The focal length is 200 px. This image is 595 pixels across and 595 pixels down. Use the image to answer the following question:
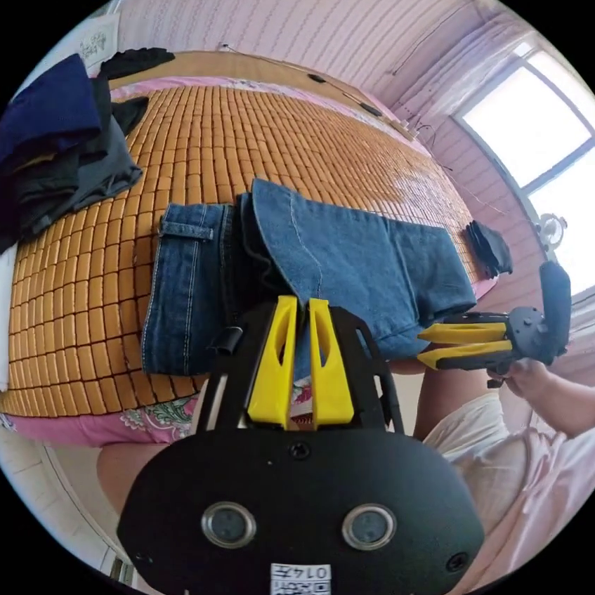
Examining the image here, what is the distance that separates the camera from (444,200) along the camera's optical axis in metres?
0.791

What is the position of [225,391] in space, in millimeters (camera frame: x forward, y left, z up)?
(68, 28, -36)

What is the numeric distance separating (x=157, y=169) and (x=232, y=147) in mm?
171

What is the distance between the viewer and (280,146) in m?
0.418

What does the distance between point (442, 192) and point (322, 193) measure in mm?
951

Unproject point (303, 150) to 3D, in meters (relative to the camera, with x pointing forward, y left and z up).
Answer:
(0.445, -0.011, 0.393)

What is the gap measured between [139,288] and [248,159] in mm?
337

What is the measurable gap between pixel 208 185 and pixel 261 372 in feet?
1.164

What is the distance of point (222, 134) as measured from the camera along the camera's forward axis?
360 millimetres

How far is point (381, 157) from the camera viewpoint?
0.631 metres

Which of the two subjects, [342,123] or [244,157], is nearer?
[244,157]

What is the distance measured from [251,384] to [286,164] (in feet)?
1.565

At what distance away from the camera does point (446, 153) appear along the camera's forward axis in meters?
1.284

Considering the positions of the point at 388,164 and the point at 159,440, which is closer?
the point at 159,440

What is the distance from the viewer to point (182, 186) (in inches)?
11.18

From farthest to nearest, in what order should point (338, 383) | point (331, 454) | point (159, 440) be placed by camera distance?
point (159, 440) → point (338, 383) → point (331, 454)

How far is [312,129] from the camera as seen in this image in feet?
1.672

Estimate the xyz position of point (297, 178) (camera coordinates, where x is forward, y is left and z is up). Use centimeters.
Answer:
(39.3, 0.2, 26.3)

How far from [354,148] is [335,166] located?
20.4cm

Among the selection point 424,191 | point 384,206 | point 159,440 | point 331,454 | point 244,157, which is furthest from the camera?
point 424,191

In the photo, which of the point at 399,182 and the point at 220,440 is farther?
the point at 399,182

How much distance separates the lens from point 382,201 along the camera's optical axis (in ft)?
1.639

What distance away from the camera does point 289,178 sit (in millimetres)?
384
